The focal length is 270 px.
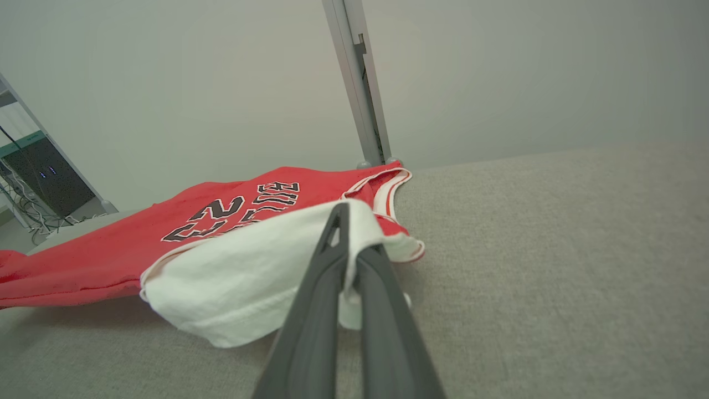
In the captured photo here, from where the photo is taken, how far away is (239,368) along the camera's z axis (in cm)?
16.5

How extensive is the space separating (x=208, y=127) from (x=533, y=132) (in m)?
0.732

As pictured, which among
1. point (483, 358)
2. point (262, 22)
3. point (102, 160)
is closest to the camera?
point (483, 358)

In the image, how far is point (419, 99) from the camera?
0.542 metres

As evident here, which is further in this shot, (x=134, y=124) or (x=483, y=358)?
(x=134, y=124)

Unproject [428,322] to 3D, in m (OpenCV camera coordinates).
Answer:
(0.044, 0.075, 0.160)

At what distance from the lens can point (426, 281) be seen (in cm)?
18.4

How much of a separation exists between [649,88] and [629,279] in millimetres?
511

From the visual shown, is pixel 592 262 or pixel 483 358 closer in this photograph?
pixel 483 358

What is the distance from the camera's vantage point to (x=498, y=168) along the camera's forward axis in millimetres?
289

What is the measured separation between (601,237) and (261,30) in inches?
23.90

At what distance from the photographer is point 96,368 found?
18.9 centimetres

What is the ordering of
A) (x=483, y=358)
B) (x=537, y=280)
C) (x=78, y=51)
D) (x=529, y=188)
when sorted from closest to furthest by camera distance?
(x=483, y=358) < (x=537, y=280) < (x=529, y=188) < (x=78, y=51)

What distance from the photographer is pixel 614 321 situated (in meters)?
0.136

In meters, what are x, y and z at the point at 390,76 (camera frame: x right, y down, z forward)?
(0.072, -0.234, 0.527)

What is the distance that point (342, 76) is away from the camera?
0.549m

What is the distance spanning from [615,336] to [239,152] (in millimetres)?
736

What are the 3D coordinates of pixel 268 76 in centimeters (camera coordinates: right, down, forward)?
(-18.2, -25.5, 57.3)

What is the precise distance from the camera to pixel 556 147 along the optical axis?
534 millimetres

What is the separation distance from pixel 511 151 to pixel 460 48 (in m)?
0.235

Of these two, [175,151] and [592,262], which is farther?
[175,151]

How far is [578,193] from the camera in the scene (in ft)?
0.724

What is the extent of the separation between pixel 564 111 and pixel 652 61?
143 mm
